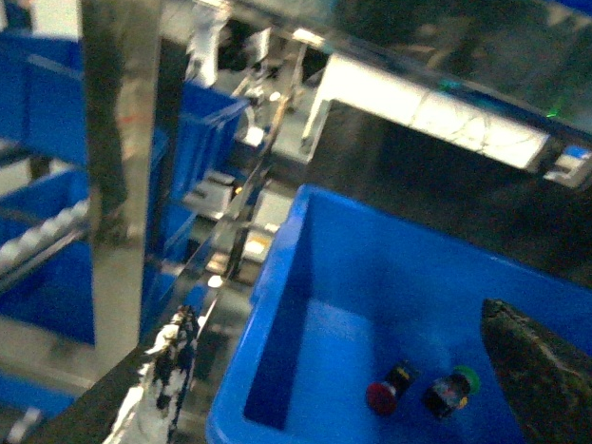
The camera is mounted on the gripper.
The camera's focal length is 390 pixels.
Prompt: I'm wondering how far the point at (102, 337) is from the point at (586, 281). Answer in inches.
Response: 23.4 in.

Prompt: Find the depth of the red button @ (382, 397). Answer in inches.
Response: 17.1 in.

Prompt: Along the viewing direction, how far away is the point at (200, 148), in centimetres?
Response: 72.7 cm.

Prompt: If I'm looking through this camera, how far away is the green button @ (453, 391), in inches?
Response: 18.1 in.

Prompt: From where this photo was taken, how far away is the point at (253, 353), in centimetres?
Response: 25.4 cm.

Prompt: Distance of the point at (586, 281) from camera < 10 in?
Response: No.

